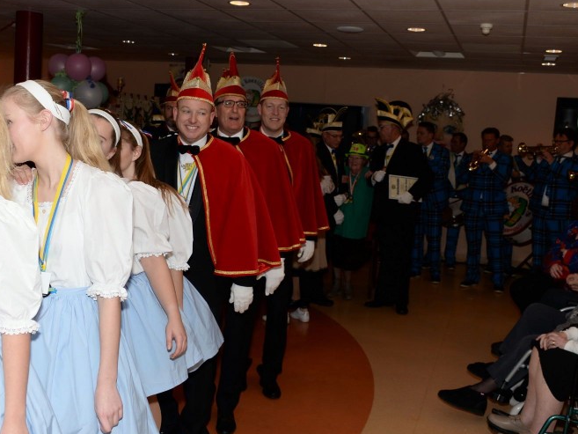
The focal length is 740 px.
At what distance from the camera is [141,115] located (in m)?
10.6

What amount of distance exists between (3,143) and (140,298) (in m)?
0.99

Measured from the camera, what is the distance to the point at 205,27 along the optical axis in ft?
26.7

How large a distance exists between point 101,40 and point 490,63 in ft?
17.4

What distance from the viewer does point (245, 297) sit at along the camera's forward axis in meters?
3.62

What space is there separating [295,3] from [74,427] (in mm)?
4870

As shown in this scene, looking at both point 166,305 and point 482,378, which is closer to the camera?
point 166,305

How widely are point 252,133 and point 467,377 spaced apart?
2.39 meters

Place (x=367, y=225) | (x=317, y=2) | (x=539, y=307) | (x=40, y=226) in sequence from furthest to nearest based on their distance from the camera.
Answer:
(x=367, y=225) → (x=317, y=2) → (x=539, y=307) → (x=40, y=226)

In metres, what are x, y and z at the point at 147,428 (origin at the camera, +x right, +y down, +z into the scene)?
(-0.45, 0.68, 2.39)

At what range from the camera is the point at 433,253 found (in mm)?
8995

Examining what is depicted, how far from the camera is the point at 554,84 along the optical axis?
10.9 m

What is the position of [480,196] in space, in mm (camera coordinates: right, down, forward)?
(2342, -250, 9094)

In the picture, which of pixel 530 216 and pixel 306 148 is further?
pixel 530 216

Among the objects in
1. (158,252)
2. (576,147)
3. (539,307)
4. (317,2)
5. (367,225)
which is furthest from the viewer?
(576,147)

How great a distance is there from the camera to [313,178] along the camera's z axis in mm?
5331

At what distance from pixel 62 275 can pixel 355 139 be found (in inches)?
247

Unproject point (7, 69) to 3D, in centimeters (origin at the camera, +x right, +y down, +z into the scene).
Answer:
(-618, -324, 1603)

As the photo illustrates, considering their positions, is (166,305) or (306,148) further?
(306,148)

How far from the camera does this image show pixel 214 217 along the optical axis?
355 cm

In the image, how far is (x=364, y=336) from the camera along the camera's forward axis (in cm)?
613

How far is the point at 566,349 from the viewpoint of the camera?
3.81 meters

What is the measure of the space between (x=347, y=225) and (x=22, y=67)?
3800 millimetres
